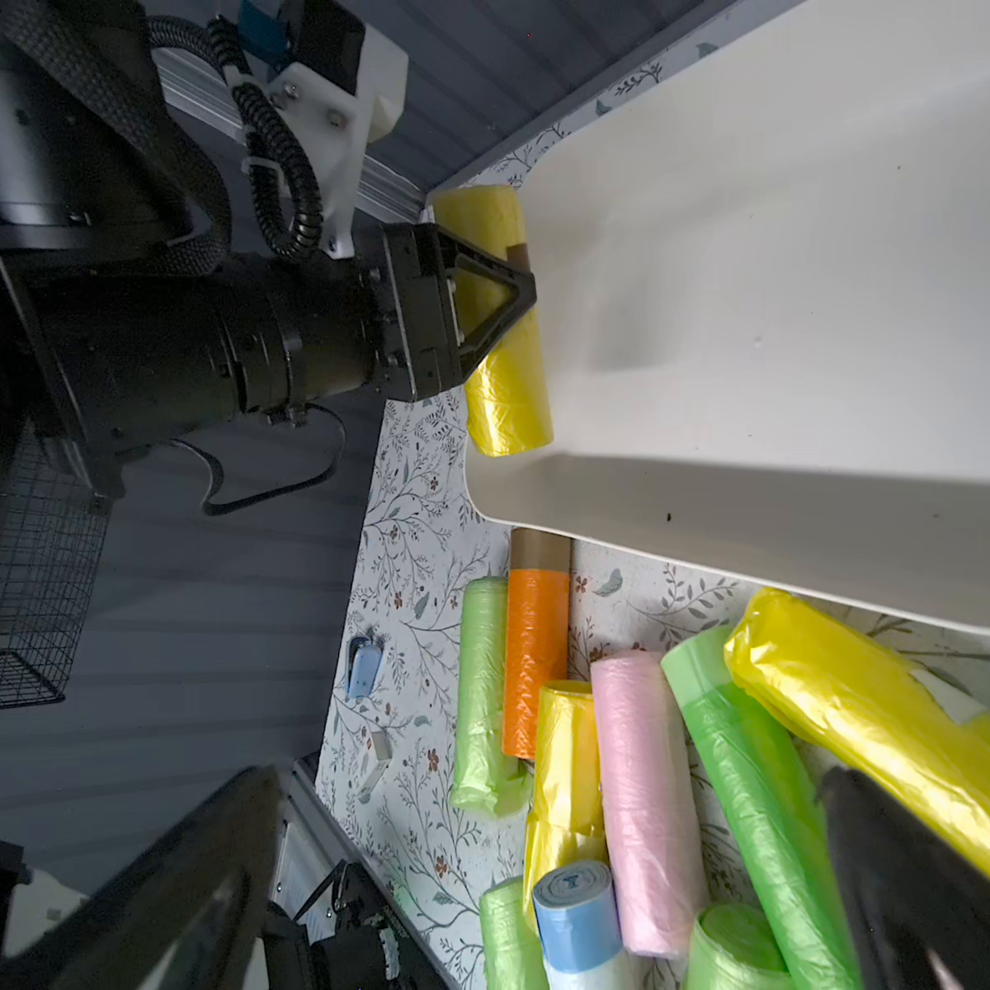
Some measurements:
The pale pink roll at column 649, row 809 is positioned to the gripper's right.
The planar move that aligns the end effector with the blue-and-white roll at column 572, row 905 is 1 cm to the right and 22 cm down.
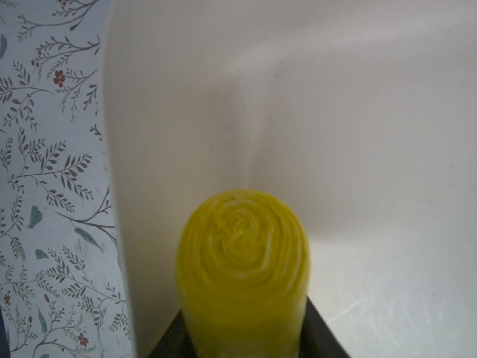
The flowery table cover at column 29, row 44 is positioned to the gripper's left.
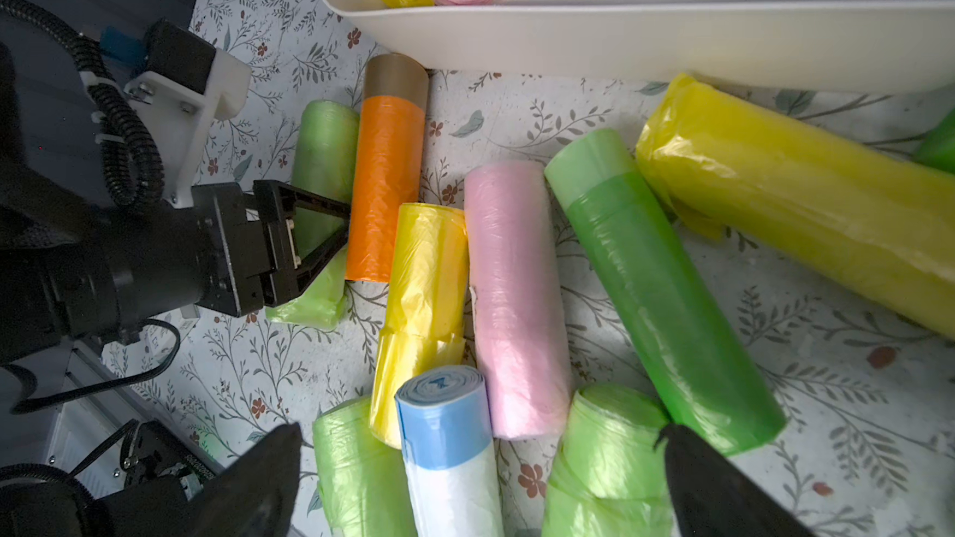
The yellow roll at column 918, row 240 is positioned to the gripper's right.
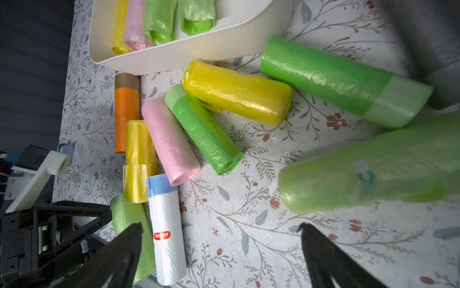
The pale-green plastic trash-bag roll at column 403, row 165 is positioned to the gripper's right.
